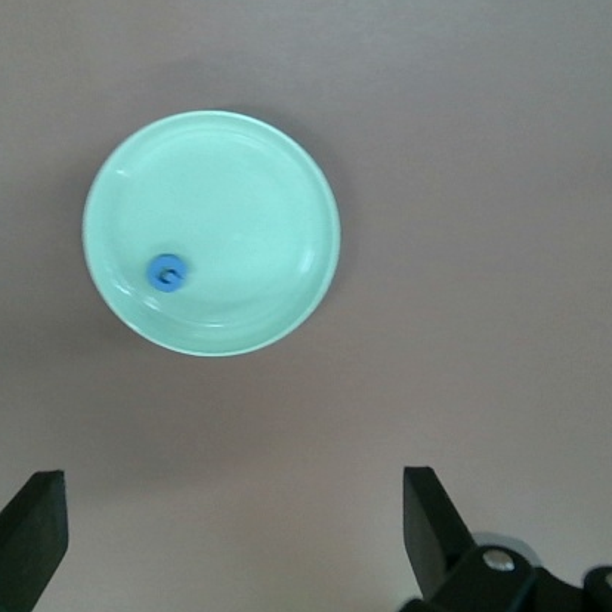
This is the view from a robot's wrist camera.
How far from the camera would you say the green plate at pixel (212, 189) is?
Looks like 45.7cm.
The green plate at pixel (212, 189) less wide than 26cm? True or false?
True
